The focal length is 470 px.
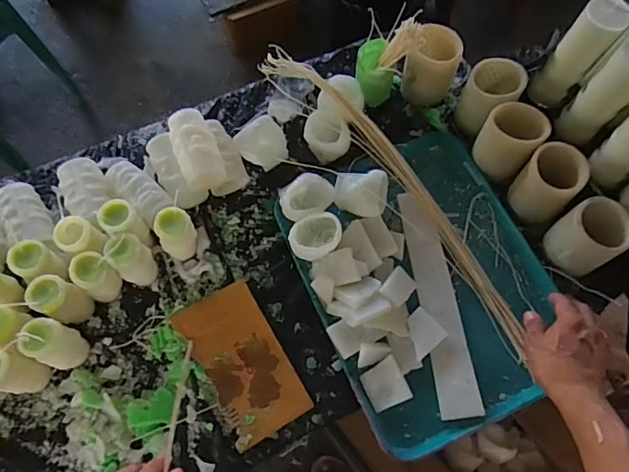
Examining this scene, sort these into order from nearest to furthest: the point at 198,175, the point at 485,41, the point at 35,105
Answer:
the point at 198,175 → the point at 35,105 → the point at 485,41

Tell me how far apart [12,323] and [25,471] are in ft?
0.683

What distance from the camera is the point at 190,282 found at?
2.519 ft

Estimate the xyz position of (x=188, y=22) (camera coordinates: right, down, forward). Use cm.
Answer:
(-51.8, -87.5, 194.5)

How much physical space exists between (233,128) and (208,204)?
6.34 inches

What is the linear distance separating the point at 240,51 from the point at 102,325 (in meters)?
1.484

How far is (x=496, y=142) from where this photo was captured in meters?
0.748

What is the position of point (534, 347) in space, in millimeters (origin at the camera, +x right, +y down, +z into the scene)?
(254, 129, 549)

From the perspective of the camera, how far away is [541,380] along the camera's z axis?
52.9 cm

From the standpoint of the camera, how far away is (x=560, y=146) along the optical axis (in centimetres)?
72.6

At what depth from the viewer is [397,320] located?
703 millimetres

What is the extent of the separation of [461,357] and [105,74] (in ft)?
6.485

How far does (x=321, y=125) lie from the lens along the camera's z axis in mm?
800

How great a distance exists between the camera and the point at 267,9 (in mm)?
1857

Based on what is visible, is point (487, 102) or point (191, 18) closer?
point (487, 102)

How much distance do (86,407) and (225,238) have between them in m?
0.322

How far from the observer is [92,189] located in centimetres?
75.9

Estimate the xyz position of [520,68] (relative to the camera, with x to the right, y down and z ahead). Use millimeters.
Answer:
(340, -277, 784)

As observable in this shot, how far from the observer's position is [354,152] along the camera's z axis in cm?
83.7

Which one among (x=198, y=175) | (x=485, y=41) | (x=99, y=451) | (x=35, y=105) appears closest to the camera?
(x=99, y=451)

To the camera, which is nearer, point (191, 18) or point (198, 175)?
point (198, 175)

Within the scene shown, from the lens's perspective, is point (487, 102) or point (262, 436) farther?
point (487, 102)

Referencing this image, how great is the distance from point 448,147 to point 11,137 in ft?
5.649
